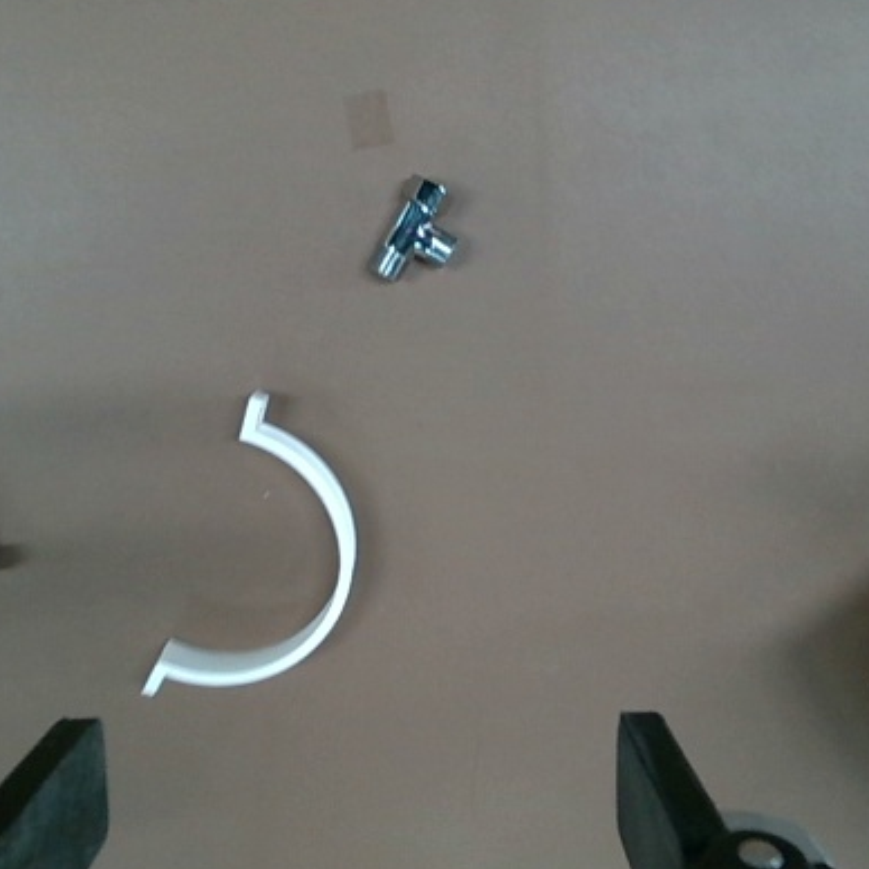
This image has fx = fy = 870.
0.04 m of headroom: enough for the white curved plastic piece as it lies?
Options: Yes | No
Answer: Yes
